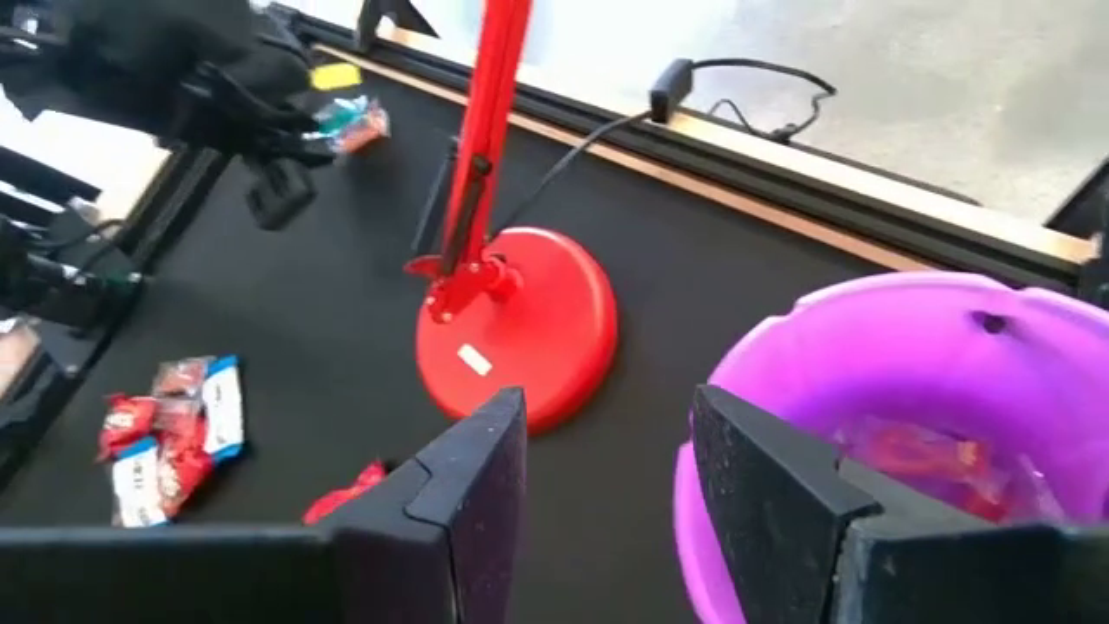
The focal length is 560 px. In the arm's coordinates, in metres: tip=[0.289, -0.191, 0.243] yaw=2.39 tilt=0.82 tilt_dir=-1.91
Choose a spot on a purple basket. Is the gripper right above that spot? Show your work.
Purple basket: pixel (901, 304)
Where the gripper would land: (755, 493)
Offset right in the picture ≈ 0.074 m
Offset up in the picture ≈ 0.061 m
Picture right, in the arm's axes = (cos(yaw), sin(yaw)) = (cos(2.39), sin(2.39)) = (-0.731, 0.683)
Picture up, in the arm's axes = (-sin(yaw), cos(yaw)) = (-0.683, -0.731)
Move = offset right · picture right + offset up · picture up = 0.074 · (-0.731, 0.683) + 0.061 · (-0.683, -0.731) = (-0.096, 0.006) m
Target = tip + move = (0.289, -0.191) + (-0.096, 0.006) = (0.193, -0.185) m
Distance to move = √((-0.096)² + 0.006²) = 0.096 m
Lined up (within 0.02 m)? 0.096 ≥ 0.02, so no
